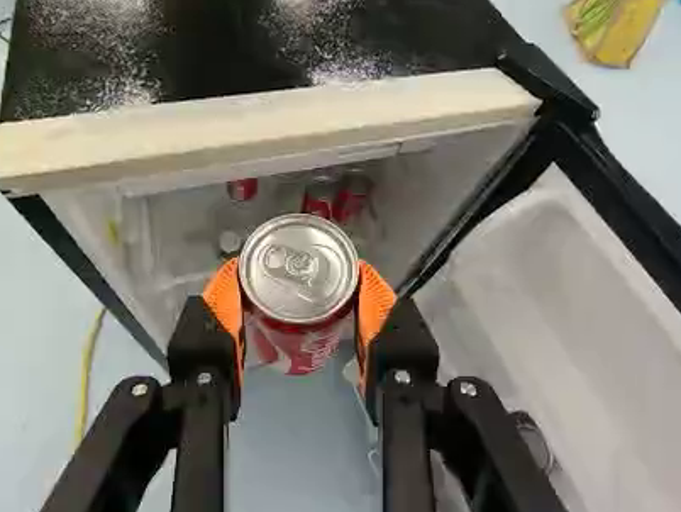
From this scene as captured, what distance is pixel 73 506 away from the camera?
93 millimetres

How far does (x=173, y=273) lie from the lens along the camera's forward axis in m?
0.650

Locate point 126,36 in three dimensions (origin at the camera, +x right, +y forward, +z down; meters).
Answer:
(-0.186, 0.317, -0.190)

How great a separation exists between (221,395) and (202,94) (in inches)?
10.08

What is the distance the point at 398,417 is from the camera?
4.82 inches

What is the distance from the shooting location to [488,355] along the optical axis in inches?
18.33

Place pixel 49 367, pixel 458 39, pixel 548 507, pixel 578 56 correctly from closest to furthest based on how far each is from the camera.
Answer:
1. pixel 548 507
2. pixel 458 39
3. pixel 49 367
4. pixel 578 56

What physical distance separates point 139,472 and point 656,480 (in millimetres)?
443

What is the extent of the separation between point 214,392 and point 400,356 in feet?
0.201

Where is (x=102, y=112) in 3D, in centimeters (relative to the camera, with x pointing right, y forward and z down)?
(-17.6, 27.5, -10.5)

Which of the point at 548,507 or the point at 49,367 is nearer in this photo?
the point at 548,507

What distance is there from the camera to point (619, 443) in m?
0.410

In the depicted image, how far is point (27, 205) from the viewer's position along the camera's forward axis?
0.273 m

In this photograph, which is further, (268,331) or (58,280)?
(58,280)

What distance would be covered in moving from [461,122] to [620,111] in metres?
1.828

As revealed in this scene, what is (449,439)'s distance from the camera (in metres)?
0.127

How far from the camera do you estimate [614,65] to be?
1.903 metres

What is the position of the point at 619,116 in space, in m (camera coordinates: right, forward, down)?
(1.147, 1.737, -0.583)

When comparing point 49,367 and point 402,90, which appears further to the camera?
point 49,367

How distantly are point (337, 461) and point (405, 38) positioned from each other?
2.858 feet

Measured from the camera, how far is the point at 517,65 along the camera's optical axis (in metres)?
0.366

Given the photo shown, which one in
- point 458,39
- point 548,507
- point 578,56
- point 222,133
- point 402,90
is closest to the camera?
point 548,507

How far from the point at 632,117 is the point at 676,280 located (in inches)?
71.46
